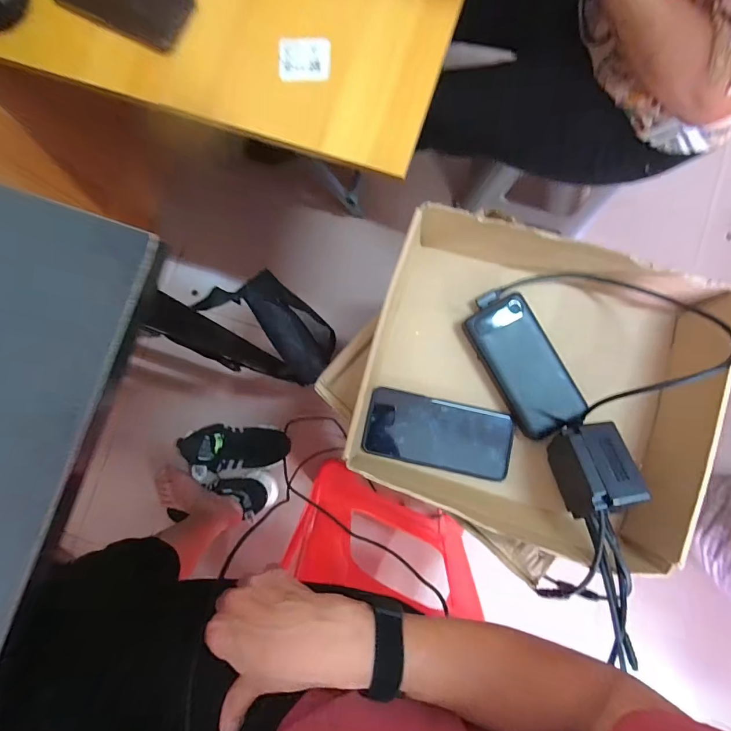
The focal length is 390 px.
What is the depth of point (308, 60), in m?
0.460
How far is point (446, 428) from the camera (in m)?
0.436
